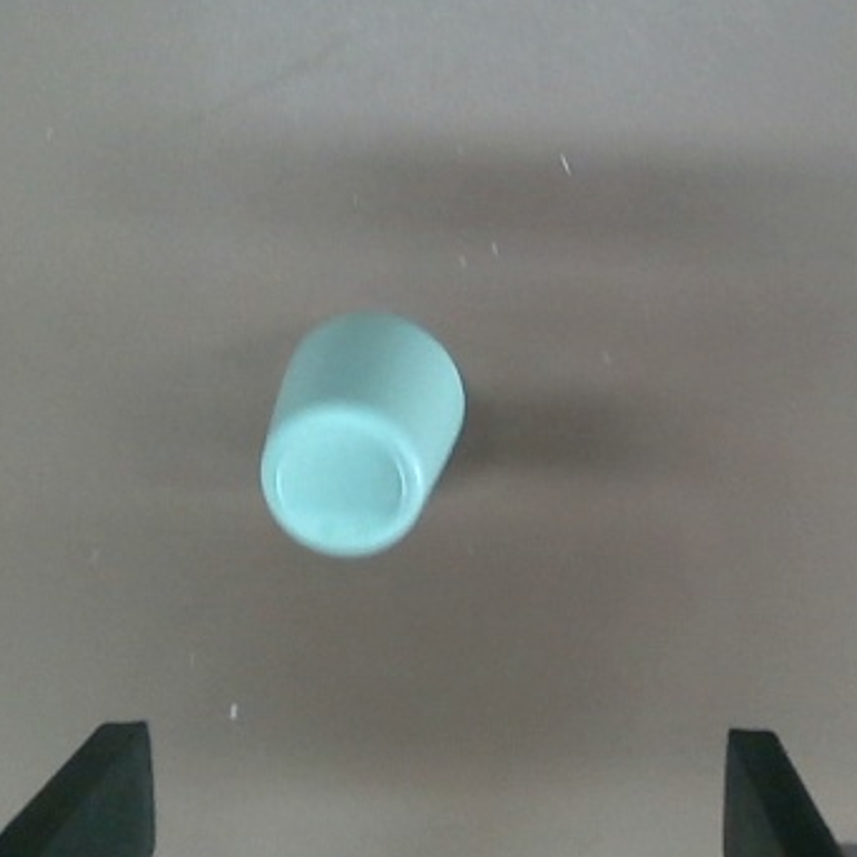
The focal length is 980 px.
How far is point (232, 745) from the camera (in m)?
0.47
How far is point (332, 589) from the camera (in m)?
0.44
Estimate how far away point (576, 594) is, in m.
0.44
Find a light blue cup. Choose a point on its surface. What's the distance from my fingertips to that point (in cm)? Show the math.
Where the fingertips would meet: pixel (450, 752), depth ≈ 16.4 cm
Light blue cup: pixel (365, 431), depth ≈ 32.0 cm
Forward = object depth - fingertip depth = 32.0 - 16.4 = 15.6 cm
Right of the fingertips ≈ -3.8 cm
Down from the fingertips ≈ -4.9 cm
Total distance = √(forward² + right² + down²) = √(15.6² + (-3.8)² + (-4.9)²) = 16.8 cm
